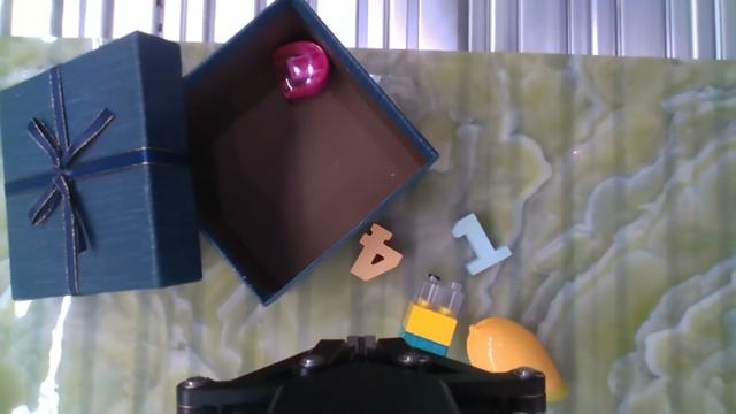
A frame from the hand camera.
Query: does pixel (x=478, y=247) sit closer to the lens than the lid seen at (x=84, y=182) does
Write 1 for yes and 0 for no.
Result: 0
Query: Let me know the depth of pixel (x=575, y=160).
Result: 0.395 metres
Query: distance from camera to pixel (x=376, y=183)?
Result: 0.393 metres
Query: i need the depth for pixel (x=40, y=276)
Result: 0.342 metres
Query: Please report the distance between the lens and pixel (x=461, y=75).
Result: 0.400 metres
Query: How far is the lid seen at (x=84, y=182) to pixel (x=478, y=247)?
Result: 0.265 metres
